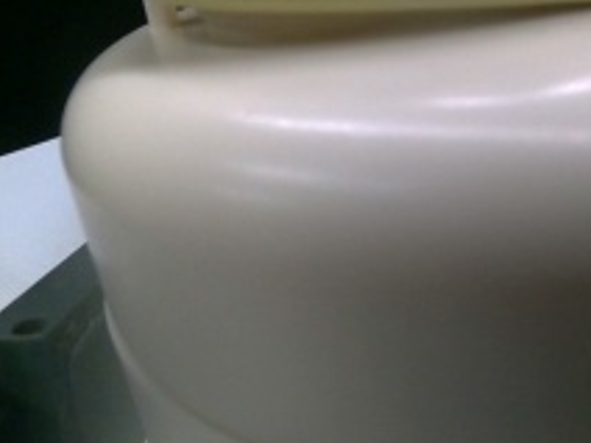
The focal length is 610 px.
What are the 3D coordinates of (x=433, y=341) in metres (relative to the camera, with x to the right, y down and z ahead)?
(0.010, 0.008, 0.042)

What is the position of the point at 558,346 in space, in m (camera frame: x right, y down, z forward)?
(0.018, 0.009, 0.041)

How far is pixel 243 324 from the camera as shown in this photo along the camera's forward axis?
0.05 m

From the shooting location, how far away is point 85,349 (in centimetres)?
7.1

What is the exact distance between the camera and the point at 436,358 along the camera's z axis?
0.140 feet

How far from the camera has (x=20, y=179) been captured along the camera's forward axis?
0.42 meters

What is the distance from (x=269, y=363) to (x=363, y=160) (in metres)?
0.02

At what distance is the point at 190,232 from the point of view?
1.85 inches

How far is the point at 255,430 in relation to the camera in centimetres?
5.3

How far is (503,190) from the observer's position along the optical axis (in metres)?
0.04

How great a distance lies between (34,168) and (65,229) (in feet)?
0.34

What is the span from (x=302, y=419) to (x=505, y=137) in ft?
0.09

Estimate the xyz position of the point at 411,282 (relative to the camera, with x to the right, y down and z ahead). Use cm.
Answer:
(0.8, 0.4, 4.1)

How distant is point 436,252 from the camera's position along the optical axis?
40 millimetres

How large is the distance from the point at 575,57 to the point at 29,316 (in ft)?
0.20

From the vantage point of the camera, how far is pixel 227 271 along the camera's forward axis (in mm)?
46
